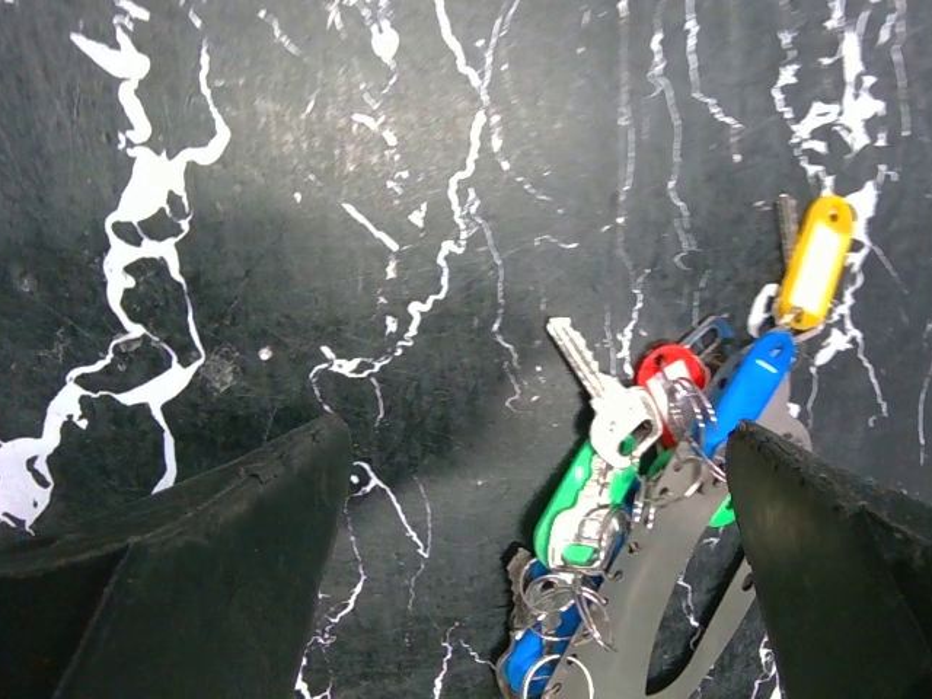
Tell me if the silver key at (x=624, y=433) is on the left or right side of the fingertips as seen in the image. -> right
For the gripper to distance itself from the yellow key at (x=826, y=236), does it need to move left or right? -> left
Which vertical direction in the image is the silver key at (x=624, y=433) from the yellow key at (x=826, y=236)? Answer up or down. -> down
